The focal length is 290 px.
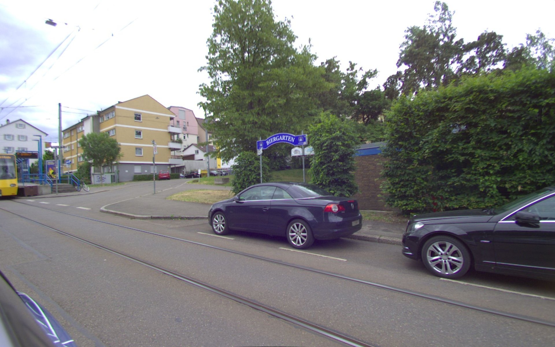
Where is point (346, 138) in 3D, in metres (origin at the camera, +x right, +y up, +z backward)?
(2.46, 1.10, -9.75)

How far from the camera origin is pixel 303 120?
16457 mm

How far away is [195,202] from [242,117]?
5207 mm

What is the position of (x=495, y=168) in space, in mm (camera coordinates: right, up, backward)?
(5478, 91, -7120)

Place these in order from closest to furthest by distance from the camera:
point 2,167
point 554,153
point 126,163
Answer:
point 554,153 → point 2,167 → point 126,163

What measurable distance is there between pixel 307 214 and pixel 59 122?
42335 mm

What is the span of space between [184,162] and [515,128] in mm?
60689

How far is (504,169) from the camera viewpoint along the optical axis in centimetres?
703

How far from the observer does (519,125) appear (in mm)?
6737

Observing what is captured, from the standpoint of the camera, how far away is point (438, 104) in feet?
26.5

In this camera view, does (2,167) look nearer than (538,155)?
No

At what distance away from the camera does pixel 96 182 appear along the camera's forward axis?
38200 millimetres

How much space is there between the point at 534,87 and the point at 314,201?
223 inches

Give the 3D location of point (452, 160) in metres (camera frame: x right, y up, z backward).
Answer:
(4.79, 0.31, -7.73)

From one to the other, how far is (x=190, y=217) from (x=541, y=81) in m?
10.9

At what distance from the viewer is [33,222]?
413 inches

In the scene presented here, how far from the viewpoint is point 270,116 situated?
47.5 feet

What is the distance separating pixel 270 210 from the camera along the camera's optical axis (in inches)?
262

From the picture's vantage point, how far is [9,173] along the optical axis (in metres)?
22.4

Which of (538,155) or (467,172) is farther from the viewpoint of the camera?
(467,172)

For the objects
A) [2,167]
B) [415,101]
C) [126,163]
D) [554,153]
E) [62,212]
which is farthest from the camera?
[126,163]

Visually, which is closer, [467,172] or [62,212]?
[467,172]

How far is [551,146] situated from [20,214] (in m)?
19.1
